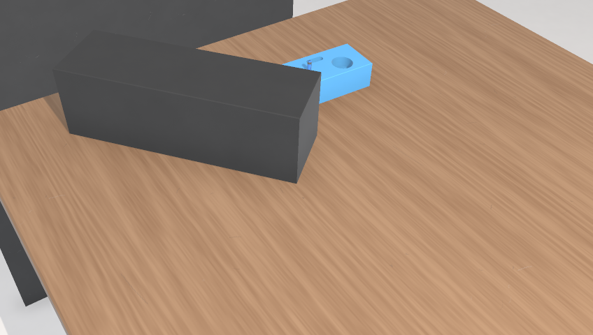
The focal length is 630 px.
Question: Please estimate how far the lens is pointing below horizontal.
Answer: approximately 42 degrees

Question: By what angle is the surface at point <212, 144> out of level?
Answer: approximately 90 degrees

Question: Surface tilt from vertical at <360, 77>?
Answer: approximately 0 degrees

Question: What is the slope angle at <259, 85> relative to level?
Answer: approximately 0 degrees

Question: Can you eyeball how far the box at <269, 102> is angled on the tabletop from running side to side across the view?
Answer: approximately 16 degrees

